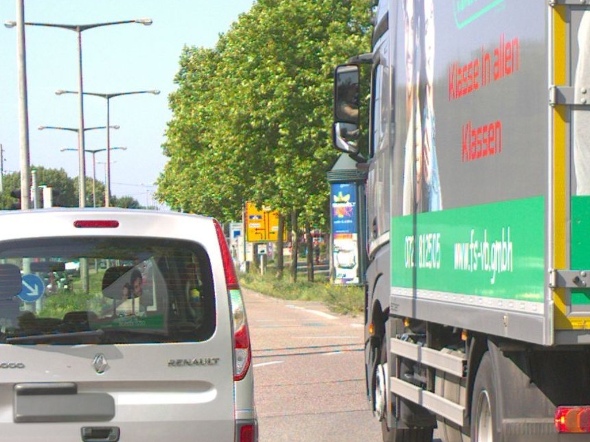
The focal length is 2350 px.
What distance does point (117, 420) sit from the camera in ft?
38.5

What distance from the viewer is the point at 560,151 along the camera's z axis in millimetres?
10213

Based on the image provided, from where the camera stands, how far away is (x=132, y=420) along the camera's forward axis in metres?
11.6

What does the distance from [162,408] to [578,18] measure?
3.02m

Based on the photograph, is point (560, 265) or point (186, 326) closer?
point (560, 265)

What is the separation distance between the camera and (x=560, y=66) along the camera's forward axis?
10.1 m

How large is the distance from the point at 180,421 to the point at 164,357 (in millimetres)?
326

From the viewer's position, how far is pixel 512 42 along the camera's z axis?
10154mm

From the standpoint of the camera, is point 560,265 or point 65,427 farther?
point 65,427

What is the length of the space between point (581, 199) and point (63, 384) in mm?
3031

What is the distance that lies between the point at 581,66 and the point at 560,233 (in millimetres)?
742

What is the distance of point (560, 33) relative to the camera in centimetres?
1010

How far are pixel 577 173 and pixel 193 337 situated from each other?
2.63 meters

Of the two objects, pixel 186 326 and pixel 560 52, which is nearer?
pixel 560 52

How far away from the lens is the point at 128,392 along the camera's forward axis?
11627 mm

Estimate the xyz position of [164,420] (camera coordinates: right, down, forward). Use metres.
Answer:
(-0.65, 0.99, 11.66)

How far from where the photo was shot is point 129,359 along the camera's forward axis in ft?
38.1

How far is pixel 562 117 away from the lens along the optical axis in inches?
398

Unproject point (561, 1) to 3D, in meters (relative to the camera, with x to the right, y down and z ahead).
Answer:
(1.14, -0.94, 10.21)

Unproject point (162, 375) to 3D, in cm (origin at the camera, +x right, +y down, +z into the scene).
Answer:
(-66, 77, 1169)

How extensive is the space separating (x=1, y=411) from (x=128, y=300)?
0.83 m
